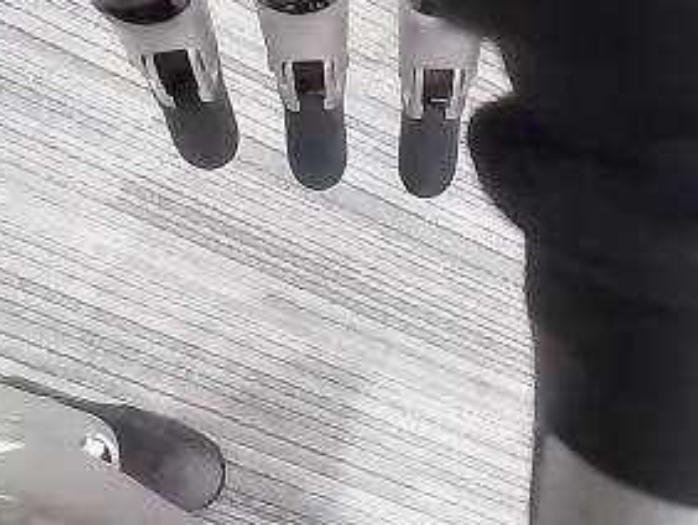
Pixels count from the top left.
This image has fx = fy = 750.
Which is farther away in this picture, the spot at pixel x=48, y=266 or the spot at pixel x=610, y=201? Reply in plain English.
=> the spot at pixel x=48, y=266
distance camera the spot at pixel x=632, y=125
Reply in plain English.
=> About 6.0 cm from the camera.
Which one is more in the foreground, the spot at pixel x=327, y=276 or the spot at pixel x=607, y=380? Reply in plain English.
=> The spot at pixel x=607, y=380.
